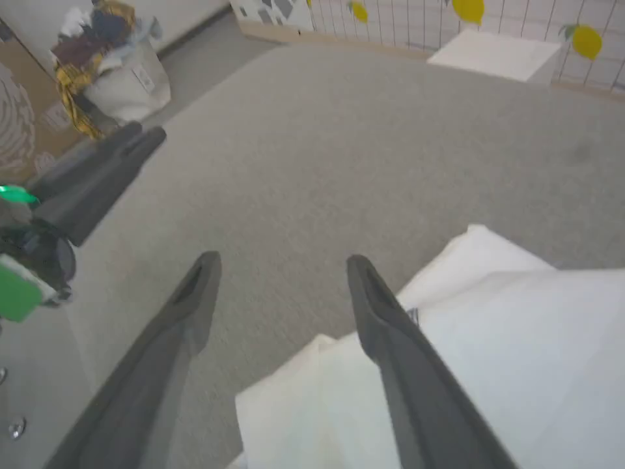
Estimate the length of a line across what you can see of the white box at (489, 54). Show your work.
True size ≈ 22.9 cm
Edges: (443, 47), (555, 65)
Size in the image = sqrt((555 - 443)^2 + (65 - 47)^2) = 113 px
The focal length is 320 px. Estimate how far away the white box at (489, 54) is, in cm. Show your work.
Distance = focal length * true size / size in the image = 320 * 22.9 / 113 = 64.8 cm
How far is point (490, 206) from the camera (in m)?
0.219
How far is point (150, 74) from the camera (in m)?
1.424
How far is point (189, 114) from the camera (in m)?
0.475
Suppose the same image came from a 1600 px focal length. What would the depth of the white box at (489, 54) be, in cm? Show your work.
Distance = focal length * true size / size in the image = 1600 * 22.9 / 113 = 324.2 cm
